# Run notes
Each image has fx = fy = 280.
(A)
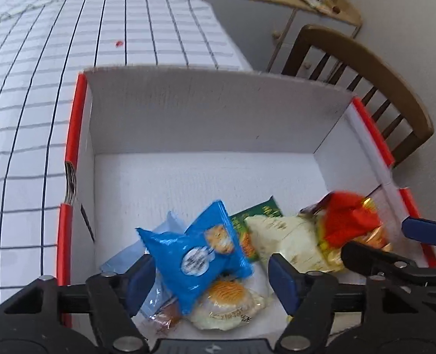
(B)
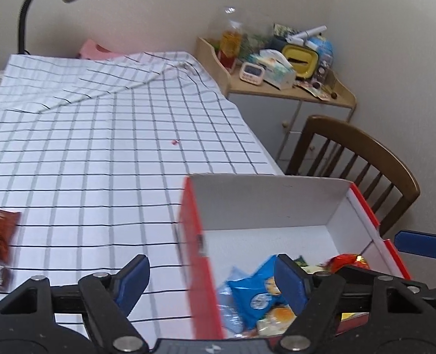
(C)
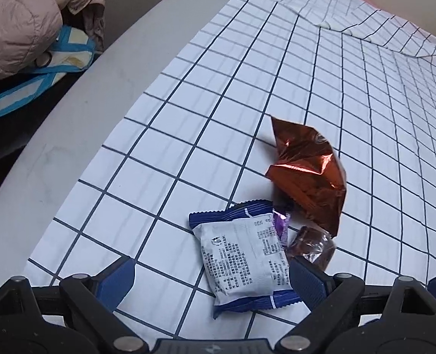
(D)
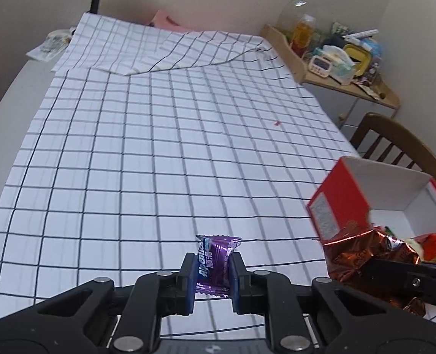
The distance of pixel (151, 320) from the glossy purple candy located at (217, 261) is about 8.5 cm.
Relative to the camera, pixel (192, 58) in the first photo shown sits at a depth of 43.5 cm.
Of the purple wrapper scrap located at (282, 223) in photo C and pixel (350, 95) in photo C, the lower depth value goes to the purple wrapper scrap located at (282, 223) in photo C.
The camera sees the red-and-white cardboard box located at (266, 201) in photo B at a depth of 42.7 cm.
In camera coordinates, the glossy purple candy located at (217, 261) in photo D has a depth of 15.0 cm.
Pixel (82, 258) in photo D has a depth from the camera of 28.6 cm.
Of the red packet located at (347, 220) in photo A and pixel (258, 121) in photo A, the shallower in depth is the red packet located at (347, 220) in photo A.
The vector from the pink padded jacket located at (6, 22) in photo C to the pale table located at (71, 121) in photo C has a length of 53.8 cm.
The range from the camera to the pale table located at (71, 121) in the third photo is 24.7 cm.
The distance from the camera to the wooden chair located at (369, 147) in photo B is 84.2 cm.
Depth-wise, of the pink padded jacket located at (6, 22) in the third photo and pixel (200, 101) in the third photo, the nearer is pixel (200, 101) in the third photo.
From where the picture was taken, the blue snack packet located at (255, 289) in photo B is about 32.1 cm away.
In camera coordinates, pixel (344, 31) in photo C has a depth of 49.0 cm.
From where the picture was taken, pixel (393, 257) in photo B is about 34.0 cm away.
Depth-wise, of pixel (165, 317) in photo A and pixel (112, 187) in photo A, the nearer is pixel (165, 317) in photo A.
